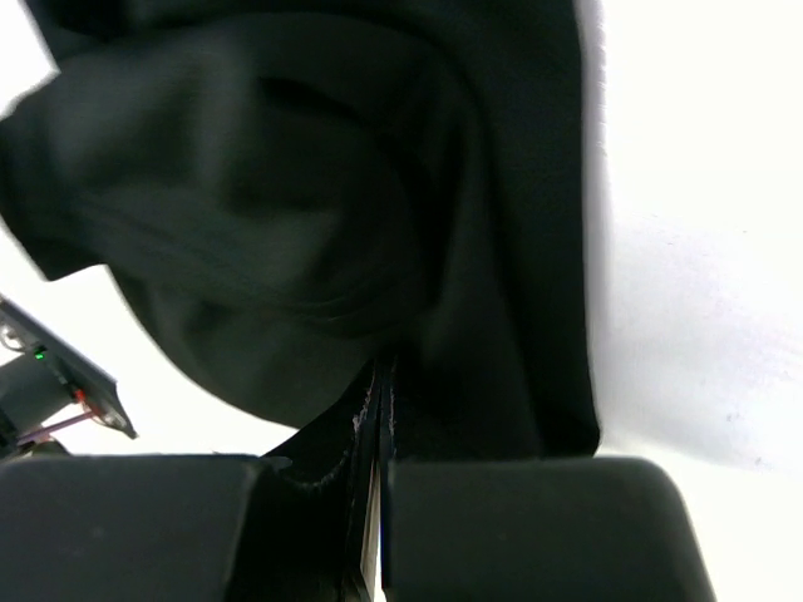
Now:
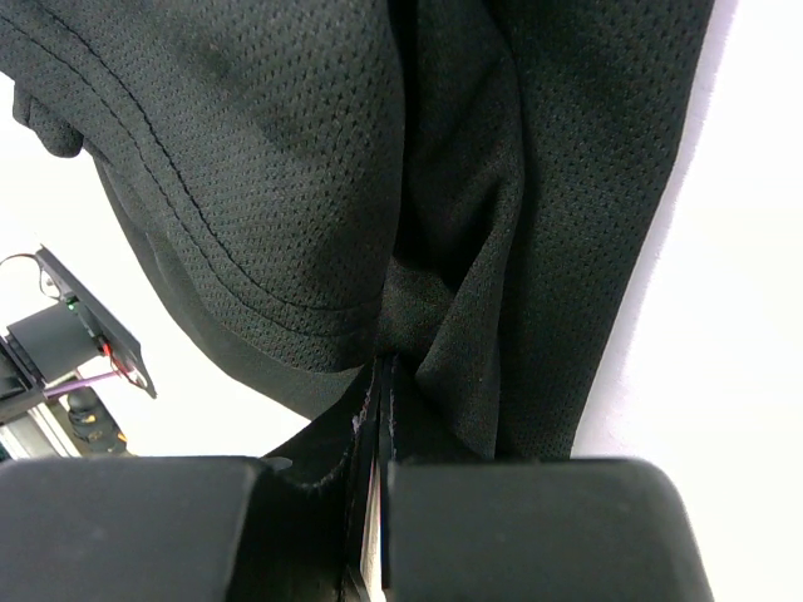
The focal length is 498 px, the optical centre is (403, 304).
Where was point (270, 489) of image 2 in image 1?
on the gripper
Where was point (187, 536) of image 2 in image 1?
on the gripper
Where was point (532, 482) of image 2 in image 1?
on the gripper
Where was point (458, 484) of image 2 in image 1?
on the gripper
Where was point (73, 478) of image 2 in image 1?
on the gripper
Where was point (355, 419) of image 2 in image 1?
on the gripper
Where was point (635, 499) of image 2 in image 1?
on the gripper
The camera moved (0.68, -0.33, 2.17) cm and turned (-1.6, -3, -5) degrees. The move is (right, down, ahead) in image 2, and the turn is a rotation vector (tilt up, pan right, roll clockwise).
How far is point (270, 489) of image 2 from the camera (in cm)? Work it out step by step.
Match in image 1: it moves with the camera, so can't triangulate
Estimated depth ~ 3.6 cm
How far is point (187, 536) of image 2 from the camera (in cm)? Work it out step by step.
Match in image 1: it moves with the camera, so can't triangulate
Estimated depth ~ 3.1 cm
